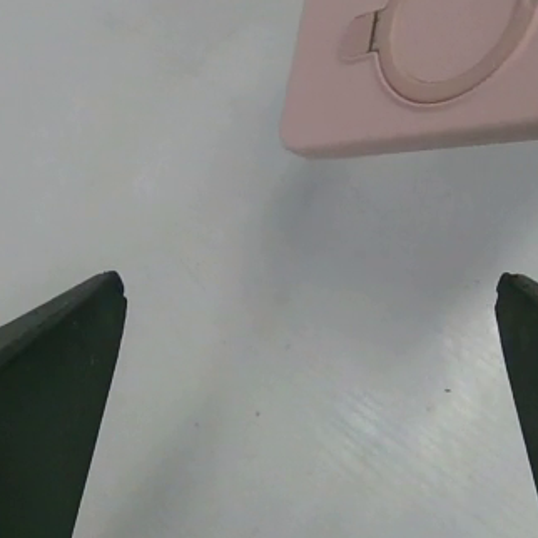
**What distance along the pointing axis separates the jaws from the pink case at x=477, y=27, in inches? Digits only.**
3

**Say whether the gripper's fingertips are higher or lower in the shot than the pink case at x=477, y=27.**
lower

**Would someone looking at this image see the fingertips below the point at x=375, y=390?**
no

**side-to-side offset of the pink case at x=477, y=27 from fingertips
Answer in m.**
right by 0.04

